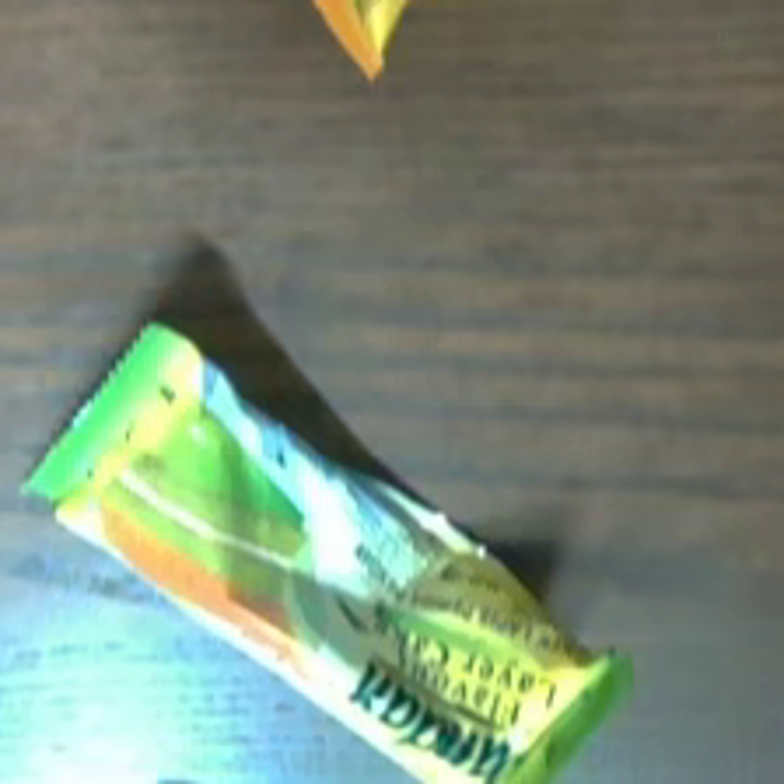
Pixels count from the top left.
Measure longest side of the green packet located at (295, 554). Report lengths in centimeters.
11.6
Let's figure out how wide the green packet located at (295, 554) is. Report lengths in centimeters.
4.6
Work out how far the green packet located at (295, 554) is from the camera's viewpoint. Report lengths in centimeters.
22.8
